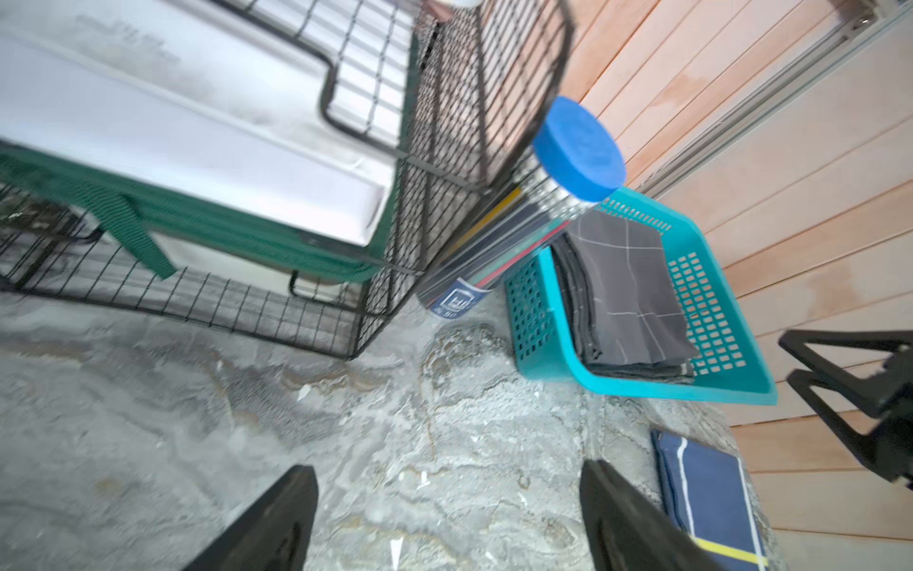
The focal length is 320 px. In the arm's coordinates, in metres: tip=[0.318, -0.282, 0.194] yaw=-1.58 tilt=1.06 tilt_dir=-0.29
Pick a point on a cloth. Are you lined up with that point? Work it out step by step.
Cloth: pixel (638, 328)
Going straight down, the gripper lands at: (339, 480)
Error right in the picture ≈ 0.294 m
Error up in the picture ≈ 0.141 m
Picture right, in the arm's axes = (cos(yaw), sin(yaw)) = (cos(-1.58), sin(-1.58)) = (-0.009, -1.000)
Picture up, in the arm's axes = (-sin(yaw), cos(yaw)) = (1.000, -0.009)
Move = error right × picture right + error up × picture up = 0.294 × (-0.009, -1.000) + 0.141 × (1.000, -0.009) = (0.138, -0.295) m
Goal = tip + move = (0.318, -0.282) + (0.138, -0.295) = (0.456, -0.577) m
Distance to move = √(0.138² + (-0.295)²) = 0.326 m
Lined up (within 0.02 m)? 0.326 ≥ 0.02, so no
